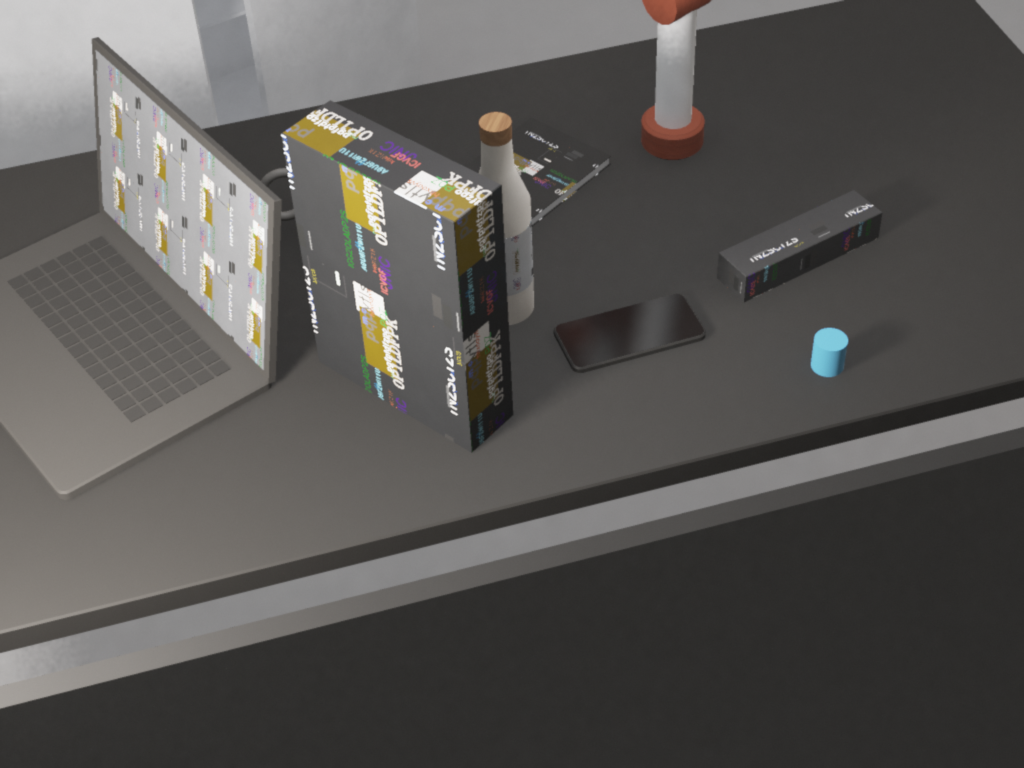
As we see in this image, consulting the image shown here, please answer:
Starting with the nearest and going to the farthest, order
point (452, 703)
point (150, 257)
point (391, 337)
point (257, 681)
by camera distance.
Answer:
point (257, 681)
point (452, 703)
point (391, 337)
point (150, 257)

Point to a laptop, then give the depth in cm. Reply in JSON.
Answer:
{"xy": [140, 295], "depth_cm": 171.2}

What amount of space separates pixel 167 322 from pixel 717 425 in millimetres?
562

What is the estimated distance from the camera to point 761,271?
167.3 centimetres

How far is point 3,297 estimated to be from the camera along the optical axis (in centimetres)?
171.8

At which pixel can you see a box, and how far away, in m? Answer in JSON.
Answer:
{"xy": [404, 271], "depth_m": 1.451}

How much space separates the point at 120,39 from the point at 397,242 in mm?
1294

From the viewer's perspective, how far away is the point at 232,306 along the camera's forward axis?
1626 mm

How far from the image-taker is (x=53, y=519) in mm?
1521

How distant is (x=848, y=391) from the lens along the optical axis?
1599 mm

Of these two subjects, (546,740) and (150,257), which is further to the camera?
(150,257)

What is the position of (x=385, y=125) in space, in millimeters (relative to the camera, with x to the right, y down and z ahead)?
(-146, -298, 1921)

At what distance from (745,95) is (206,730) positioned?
1013mm

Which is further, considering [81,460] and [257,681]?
[81,460]

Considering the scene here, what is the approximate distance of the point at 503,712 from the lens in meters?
1.41

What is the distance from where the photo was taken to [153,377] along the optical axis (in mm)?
1627

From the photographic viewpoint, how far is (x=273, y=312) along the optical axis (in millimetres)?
1568

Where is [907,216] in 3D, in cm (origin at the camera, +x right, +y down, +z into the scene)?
(42.2, -17.9, 177.6)

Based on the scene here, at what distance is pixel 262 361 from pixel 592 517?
931 millimetres
